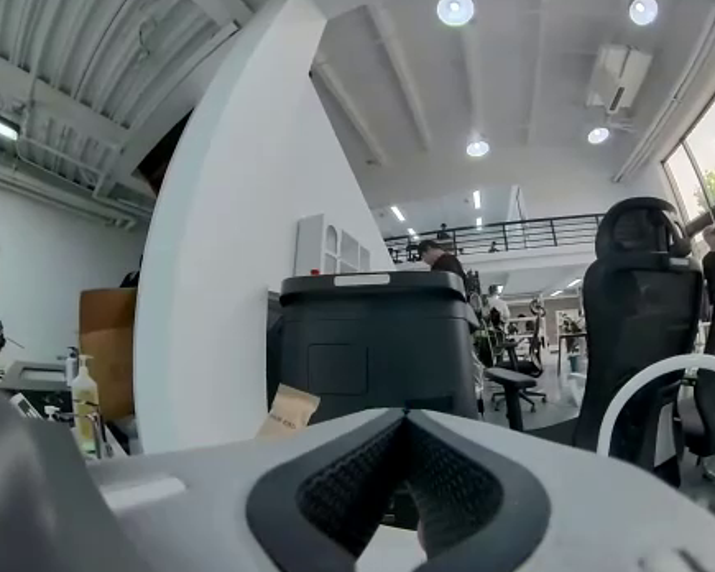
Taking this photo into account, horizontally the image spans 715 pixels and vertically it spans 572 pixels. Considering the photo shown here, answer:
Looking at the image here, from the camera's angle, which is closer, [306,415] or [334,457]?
[334,457]

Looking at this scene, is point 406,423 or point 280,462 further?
point 406,423

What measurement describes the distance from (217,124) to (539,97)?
5566mm

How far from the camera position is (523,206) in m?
4.669

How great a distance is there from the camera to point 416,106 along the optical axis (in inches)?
173.59

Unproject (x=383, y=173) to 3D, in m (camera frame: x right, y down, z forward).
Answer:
(0.620, -2.991, 6.256)

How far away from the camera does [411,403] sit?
53.3cm

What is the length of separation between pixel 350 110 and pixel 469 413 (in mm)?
5827

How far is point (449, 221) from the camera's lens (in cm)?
593.1

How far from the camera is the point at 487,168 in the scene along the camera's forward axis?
16.284 ft

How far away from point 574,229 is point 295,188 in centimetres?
552.2

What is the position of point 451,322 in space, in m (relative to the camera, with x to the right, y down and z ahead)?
(0.228, 0.092, 0.574)

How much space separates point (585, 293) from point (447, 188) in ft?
19.426

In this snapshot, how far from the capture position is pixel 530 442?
0.065 m

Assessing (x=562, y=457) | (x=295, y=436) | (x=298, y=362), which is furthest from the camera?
(x=298, y=362)

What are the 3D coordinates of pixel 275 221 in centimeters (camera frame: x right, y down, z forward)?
(-23.0, -17.8, 68.3)

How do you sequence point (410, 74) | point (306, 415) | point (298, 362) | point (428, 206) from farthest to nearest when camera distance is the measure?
1. point (428, 206)
2. point (410, 74)
3. point (298, 362)
4. point (306, 415)

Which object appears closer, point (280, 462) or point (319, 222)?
point (280, 462)

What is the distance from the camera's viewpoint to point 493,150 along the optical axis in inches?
190.05

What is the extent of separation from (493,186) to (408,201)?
214.6 centimetres

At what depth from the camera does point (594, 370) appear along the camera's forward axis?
1.184 ft

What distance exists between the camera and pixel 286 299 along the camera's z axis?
66.7cm

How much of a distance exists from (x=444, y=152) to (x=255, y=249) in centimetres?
615.0
